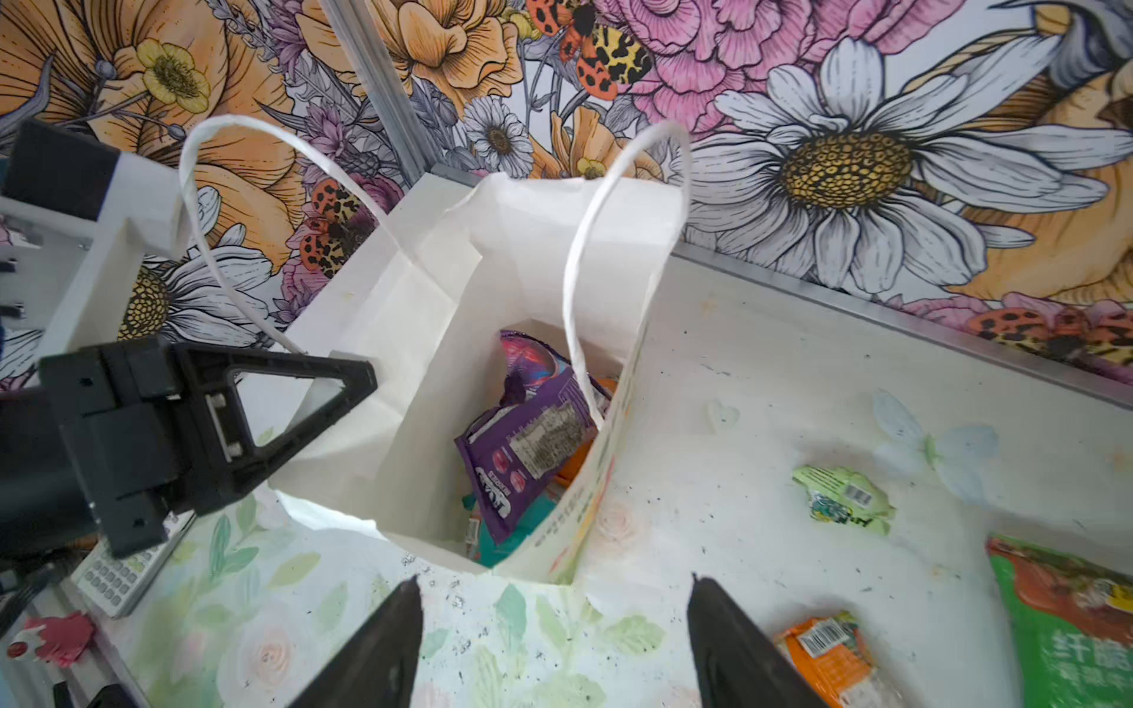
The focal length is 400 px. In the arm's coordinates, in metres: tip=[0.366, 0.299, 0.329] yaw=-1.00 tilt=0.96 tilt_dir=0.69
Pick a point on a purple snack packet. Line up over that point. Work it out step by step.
Purple snack packet: pixel (527, 441)
Going straight down, the gripper lands at: (608, 597)
Gap right in the picture ~ -0.052 m
Gap up in the picture ~ 0.104 m
Picture right, in the arm's axes = (cos(yaw), sin(yaw)) = (cos(-1.00), sin(-1.00)) = (0.540, -0.841)
Picture up, in the arm's axes = (-sin(yaw), cos(yaw)) = (0.841, 0.540)
Move = gap right * picture right + gap up * picture up = -0.052 * (0.540, -0.841) + 0.104 * (0.841, 0.540) = (0.059, 0.100) m
Goal = tip + move = (0.366, 0.299) + (0.059, 0.100) = (0.425, 0.399) m
Length of the move = sqrt(0.059**2 + 0.100**2) = 0.116 m
Lined up to begin with (within 0.02 m)? 0.116 >= 0.02, so no
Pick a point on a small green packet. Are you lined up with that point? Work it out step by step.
Small green packet: pixel (842, 499)
Going straight down, the gripper lands at: (608, 597)
Gap right in the picture ~ 0.200 m
Gap up in the picture ~ 0.067 m
Picture right, in the arm's axes = (cos(yaw), sin(yaw)) = (cos(-1.00), sin(-1.00)) = (0.540, -0.841)
Picture up, in the arm's axes = (-sin(yaw), cos(yaw)) = (0.841, 0.540)
Move = gap right * picture right + gap up * picture up = 0.200 * (0.540, -0.841) + 0.067 * (0.841, 0.540) = (0.164, -0.132) m
Goal = tip + move = (0.366, 0.299) + (0.164, -0.132) = (0.530, 0.167) m
Length of the move = sqrt(0.164**2 + (-0.132)**2) = 0.211 m
Lined up (within 0.02 m)? 0.211 >= 0.02, so no
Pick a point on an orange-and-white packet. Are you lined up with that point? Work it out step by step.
Orange-and-white packet: pixel (828, 649)
Going straight down, the gripper lands at: (608, 597)
Gap right in the picture ~ 0.165 m
Gap up in the picture ~ -0.033 m
Picture right, in the arm's axes = (cos(yaw), sin(yaw)) = (cos(-1.00), sin(-1.00)) = (0.540, -0.841)
Picture up, in the arm's axes = (-sin(yaw), cos(yaw)) = (0.841, 0.540)
Move = gap right * picture right + gap up * picture up = 0.165 * (0.540, -0.841) + (-0.033) * (0.841, 0.540) = (0.061, -0.157) m
Goal = tip + move = (0.366, 0.299) + (0.061, -0.157) = (0.427, 0.142) m
Length of the move = sqrt(0.061**2 + (-0.157)**2) = 0.168 m
Lined up (within 0.02 m)? 0.168 >= 0.02, so no
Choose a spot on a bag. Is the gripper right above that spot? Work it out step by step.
Bag: pixel (429, 307)
Going straight down, the gripper lands at: (608, 597)
Gap right in the picture ~ -0.089 m
Gap up in the picture ~ 0.149 m
Picture right, in the arm's axes = (cos(yaw), sin(yaw)) = (cos(-1.00), sin(-1.00)) = (0.540, -0.841)
Picture up, in the arm's axes = (-sin(yaw), cos(yaw)) = (0.841, 0.540)
Move = gap right * picture right + gap up * picture up = -0.089 * (0.540, -0.841) + 0.149 * (0.841, 0.540) = (0.077, 0.155) m
Goal = tip + move = (0.366, 0.299) + (0.077, 0.155) = (0.443, 0.454) m
Length of the move = sqrt(0.077**2 + 0.155**2) = 0.173 m
Lined up (within 0.02 m)? 0.173 >= 0.02, so no
